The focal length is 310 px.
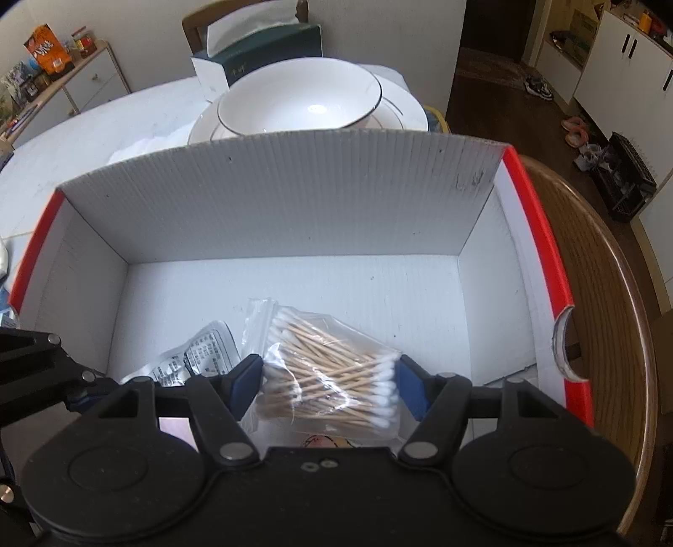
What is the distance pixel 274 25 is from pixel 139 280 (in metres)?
0.342

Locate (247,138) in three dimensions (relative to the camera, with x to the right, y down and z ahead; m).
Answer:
(-0.040, -0.072, 0.135)

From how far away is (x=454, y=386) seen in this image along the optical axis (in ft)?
0.285

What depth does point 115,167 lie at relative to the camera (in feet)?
0.460

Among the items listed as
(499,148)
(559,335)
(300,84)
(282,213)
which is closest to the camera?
(559,335)

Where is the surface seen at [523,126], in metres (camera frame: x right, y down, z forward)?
(1.163, -0.965, 1.436)

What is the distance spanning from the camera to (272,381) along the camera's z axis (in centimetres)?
13.6

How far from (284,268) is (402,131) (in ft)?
0.425

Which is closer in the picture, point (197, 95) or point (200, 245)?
point (200, 245)

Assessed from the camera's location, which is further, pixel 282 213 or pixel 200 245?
pixel 200 245

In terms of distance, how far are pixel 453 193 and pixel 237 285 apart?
0.517 feet

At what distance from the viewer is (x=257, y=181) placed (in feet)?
0.527

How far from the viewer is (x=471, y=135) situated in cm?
137.9

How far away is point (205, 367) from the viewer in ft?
0.609

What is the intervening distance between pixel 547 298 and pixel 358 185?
111mm

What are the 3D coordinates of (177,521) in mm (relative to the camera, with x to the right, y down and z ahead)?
(-24, 37, 35)

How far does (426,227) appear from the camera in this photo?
0.193 metres

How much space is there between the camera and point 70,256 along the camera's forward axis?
162 mm

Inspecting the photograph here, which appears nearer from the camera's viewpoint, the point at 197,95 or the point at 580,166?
the point at 197,95

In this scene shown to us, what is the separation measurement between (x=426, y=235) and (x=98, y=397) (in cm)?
21.4

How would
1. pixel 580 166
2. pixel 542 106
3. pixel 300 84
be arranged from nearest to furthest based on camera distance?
pixel 300 84 → pixel 580 166 → pixel 542 106

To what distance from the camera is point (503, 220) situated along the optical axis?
14.2 cm

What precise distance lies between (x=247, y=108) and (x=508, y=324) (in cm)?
22.8
